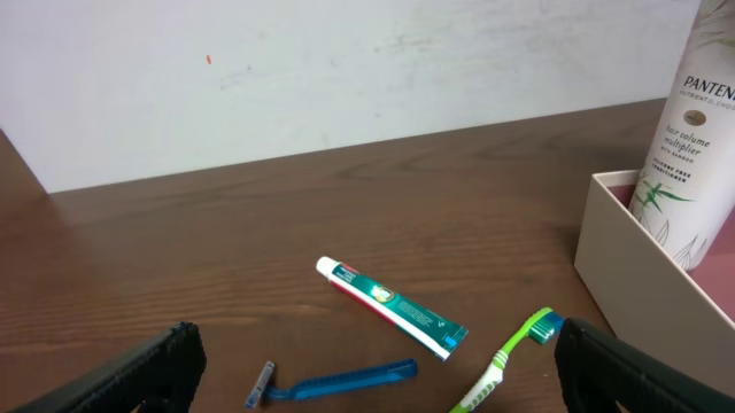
Query: Which way must you shift to be aligned with the white Pantene tube at (x=688, y=126): left or right?
Result: Right
Query: What forward advance puts the fingertips level with the white Pantene tube at (x=688, y=126), in centimetres?
Result: 13.3cm
